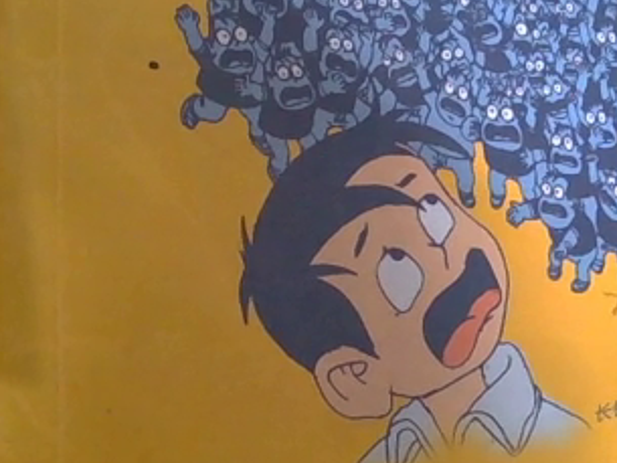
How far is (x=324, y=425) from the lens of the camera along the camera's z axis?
112 millimetres

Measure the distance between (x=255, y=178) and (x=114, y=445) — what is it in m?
0.041

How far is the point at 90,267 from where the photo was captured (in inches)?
4.07

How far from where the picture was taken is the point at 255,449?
0.354 ft

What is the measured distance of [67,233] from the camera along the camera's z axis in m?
0.103

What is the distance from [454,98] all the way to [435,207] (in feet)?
0.063

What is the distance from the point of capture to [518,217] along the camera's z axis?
13.3 cm

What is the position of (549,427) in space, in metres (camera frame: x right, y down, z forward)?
(0.039, 0.032, 0.128)

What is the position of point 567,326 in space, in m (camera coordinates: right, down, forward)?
(0.044, 0.016, 0.133)

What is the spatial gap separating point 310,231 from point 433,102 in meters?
0.032

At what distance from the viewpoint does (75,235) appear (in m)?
0.103

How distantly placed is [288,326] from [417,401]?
24mm

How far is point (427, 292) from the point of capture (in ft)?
0.404

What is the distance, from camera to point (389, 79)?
0.418 feet

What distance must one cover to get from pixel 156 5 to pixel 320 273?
0.044m

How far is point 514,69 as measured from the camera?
13.8cm

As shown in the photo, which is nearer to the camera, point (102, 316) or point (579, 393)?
point (102, 316)

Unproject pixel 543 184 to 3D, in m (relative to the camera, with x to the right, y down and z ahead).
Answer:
(0.040, -0.008, 0.136)

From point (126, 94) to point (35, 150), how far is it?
14mm

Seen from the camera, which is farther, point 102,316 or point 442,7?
point 442,7
